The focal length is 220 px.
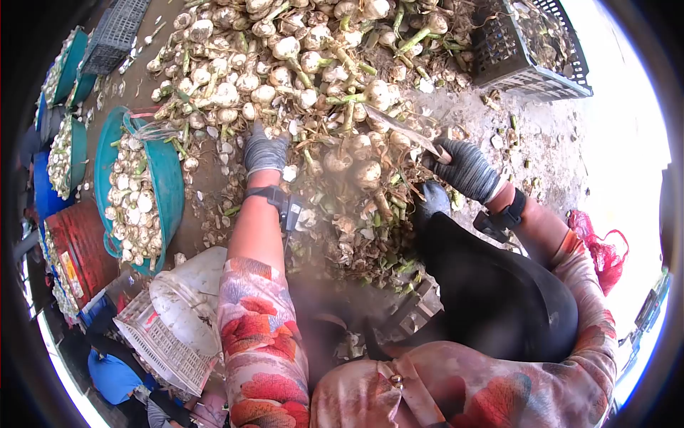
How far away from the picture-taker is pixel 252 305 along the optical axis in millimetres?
245

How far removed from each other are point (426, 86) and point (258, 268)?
51.6cm

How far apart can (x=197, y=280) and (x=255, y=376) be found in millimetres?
378

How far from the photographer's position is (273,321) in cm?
24.0

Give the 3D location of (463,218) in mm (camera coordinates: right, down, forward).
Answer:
(324, 1, 532)

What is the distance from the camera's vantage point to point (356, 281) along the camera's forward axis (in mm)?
609

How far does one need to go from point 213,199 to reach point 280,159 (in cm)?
33.8

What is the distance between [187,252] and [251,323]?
0.63 metres

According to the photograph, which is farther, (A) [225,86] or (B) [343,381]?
(A) [225,86]

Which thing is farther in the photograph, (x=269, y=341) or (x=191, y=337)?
(x=191, y=337)

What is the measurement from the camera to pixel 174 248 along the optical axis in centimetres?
65.8

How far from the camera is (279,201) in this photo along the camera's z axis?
34.3cm

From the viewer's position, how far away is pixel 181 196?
1.733 feet

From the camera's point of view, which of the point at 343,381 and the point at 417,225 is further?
the point at 417,225

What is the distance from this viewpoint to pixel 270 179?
1.130 feet

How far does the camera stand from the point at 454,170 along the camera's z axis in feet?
0.98

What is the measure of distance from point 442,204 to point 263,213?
39.3 cm

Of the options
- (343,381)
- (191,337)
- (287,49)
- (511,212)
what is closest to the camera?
(343,381)

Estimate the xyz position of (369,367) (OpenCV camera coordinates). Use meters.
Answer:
(0.031, 0.178, 0.216)

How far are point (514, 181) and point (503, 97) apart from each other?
0.24 meters

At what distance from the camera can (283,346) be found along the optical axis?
0.22 metres

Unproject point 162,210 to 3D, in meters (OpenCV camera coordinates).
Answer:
(-0.446, -0.019, 0.404)

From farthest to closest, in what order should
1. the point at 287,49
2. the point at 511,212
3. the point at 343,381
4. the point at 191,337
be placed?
the point at 191,337 > the point at 287,49 > the point at 511,212 > the point at 343,381
